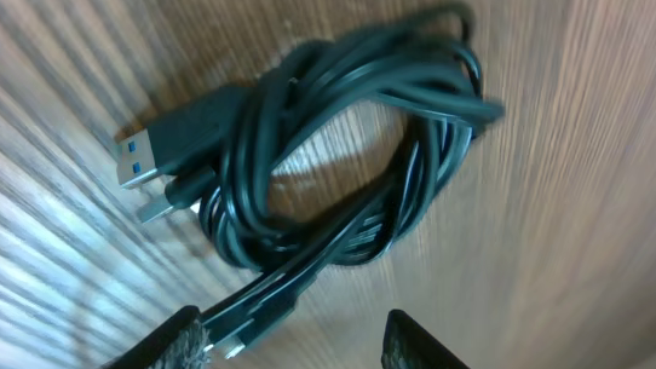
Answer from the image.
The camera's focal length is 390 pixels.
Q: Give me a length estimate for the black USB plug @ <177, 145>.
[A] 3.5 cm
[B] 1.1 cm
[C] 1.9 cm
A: A
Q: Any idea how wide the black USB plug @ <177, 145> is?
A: 1.6 cm.
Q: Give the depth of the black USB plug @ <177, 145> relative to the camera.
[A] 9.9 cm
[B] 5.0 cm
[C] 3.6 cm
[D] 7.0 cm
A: A
